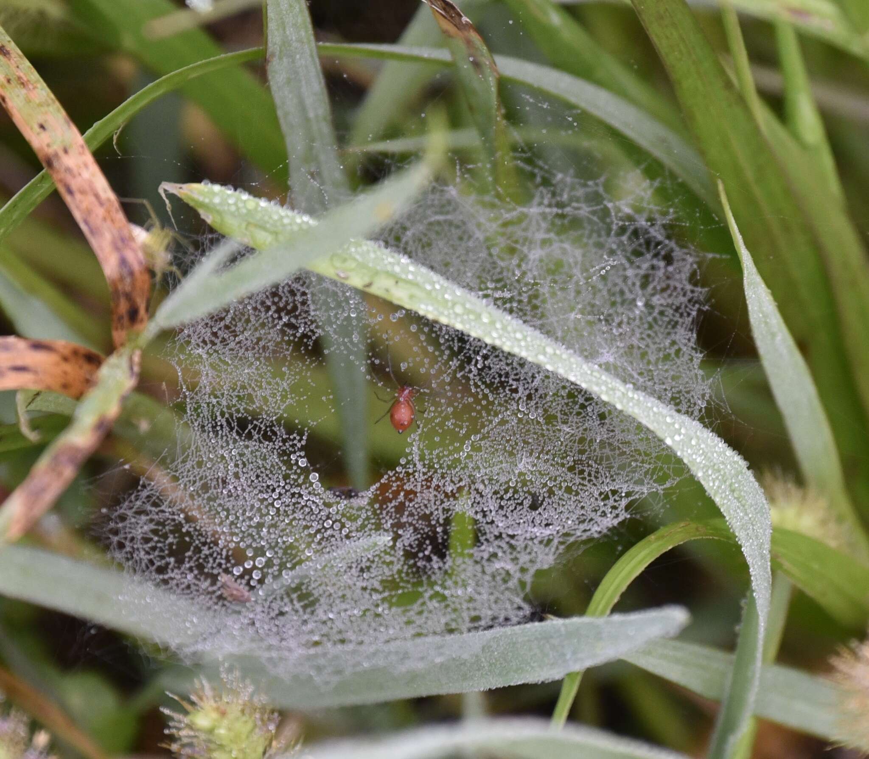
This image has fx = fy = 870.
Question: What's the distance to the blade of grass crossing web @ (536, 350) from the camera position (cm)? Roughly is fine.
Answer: Approximately 8 cm

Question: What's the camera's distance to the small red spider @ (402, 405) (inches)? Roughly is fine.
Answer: Approximately 4 in

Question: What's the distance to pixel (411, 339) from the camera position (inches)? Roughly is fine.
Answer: Approximately 5 in

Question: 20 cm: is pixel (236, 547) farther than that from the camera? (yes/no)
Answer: No

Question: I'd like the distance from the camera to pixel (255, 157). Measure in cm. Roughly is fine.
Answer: Approximately 12 cm

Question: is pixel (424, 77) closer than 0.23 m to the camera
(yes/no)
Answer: Yes

